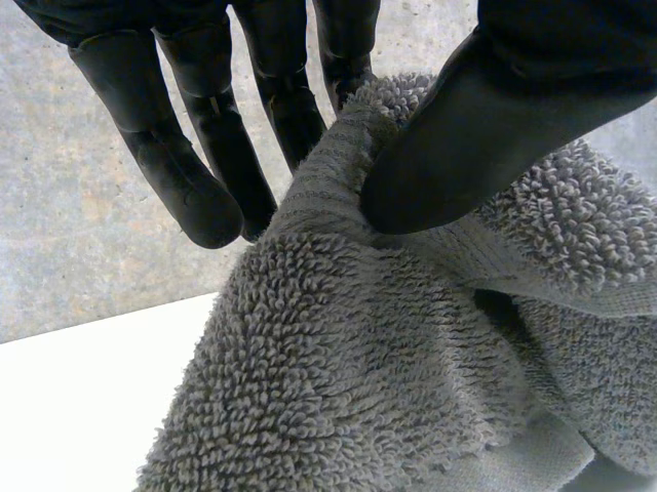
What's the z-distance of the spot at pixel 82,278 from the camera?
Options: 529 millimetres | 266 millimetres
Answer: 529 millimetres
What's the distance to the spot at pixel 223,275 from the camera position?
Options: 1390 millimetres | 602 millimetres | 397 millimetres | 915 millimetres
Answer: 602 millimetres
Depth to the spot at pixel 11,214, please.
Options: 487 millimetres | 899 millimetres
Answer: 487 millimetres
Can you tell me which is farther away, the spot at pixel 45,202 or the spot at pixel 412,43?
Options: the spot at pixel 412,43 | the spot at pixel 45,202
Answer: the spot at pixel 412,43
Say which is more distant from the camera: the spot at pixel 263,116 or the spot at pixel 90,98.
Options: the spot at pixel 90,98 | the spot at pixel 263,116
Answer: the spot at pixel 263,116
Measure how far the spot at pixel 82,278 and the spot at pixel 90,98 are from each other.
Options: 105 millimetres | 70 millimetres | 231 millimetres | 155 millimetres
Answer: 231 millimetres
